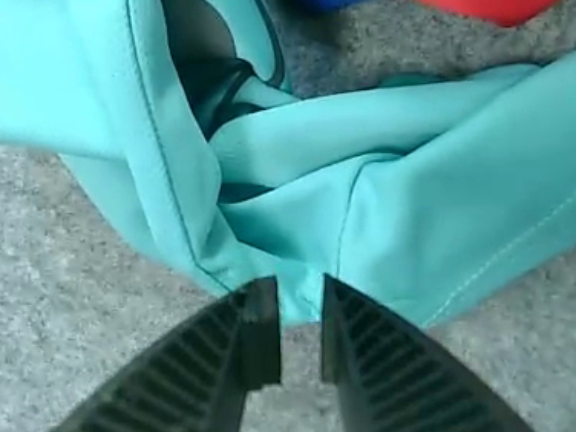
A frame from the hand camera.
Could you estimate how far the crumpled teal shirt at pixel <443, 212> is from the camera? Tell me briefly. 18.4 centimeters from the camera.
How far off is point <314, 259> from whoever took this picture? Tell me briefly. 19.9 centimeters.
does the camera sit more than 6 centimeters from point <270, 371> Yes.
